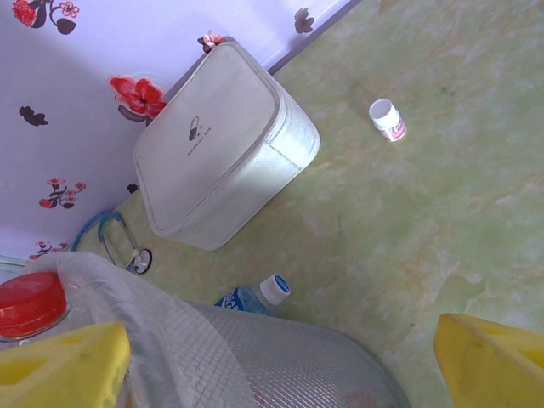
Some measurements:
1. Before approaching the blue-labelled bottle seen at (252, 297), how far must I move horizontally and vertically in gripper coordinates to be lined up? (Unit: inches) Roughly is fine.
1 to the left, 7 down
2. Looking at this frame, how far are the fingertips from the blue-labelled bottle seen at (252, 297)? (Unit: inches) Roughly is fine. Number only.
12
